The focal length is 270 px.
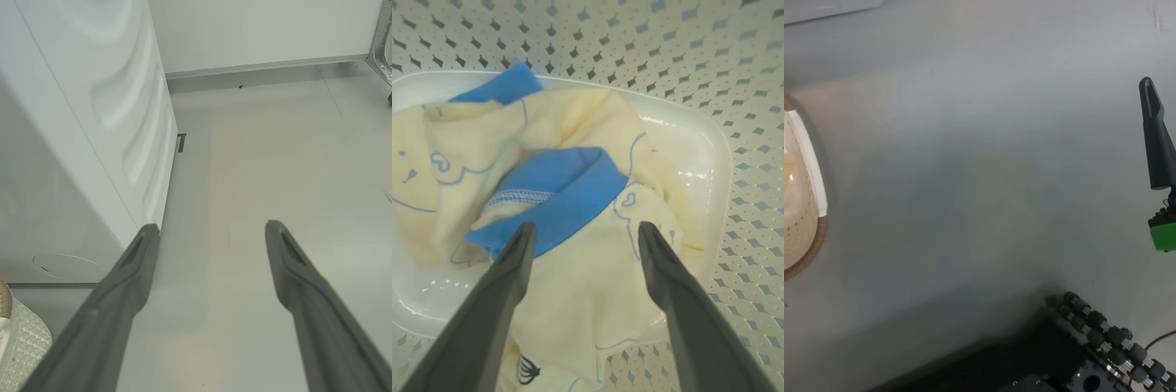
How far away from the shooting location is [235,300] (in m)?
0.43

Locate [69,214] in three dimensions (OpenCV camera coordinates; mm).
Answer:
(-142, 21, 309)

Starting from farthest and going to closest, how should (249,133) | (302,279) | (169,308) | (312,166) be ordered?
(249,133) > (312,166) > (169,308) > (302,279)

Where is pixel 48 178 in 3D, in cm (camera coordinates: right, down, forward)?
(-14.1, -1.6, 26.4)

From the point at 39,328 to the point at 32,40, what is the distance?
383 mm

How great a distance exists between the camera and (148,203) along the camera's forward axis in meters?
0.47

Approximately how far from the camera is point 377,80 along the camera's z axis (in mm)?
790

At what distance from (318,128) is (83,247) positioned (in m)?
0.62

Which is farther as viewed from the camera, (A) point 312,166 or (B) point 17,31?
(A) point 312,166

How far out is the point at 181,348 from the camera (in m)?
0.40

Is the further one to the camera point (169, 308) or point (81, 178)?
point (169, 308)

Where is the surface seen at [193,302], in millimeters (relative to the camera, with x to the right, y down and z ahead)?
(-4, 175, 443)

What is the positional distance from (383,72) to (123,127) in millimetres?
749

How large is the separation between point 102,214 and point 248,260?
0.898ft

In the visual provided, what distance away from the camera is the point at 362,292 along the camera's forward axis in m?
0.41

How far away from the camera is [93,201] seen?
0.983ft

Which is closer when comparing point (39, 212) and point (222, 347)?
point (39, 212)

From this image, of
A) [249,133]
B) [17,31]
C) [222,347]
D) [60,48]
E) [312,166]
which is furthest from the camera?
[249,133]

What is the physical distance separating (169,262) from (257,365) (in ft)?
0.72

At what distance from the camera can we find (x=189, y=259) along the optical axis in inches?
19.55

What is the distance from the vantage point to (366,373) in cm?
5.3

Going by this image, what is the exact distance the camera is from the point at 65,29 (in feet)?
0.85

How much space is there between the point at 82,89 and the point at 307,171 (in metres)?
0.49
